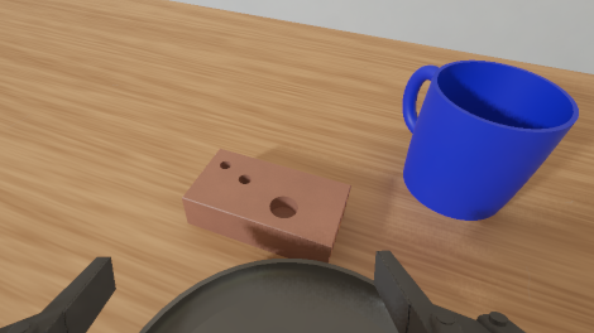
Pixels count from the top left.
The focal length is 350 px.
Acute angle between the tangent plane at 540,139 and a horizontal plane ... 90°
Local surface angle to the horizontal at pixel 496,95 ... 89°
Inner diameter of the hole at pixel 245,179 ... 8 mm
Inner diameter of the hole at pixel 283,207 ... 16 mm
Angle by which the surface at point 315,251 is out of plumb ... 0°
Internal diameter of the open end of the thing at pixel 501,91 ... 69 mm
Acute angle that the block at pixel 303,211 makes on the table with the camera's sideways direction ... 18°
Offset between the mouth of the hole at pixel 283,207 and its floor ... 10 mm
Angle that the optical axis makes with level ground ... 43°
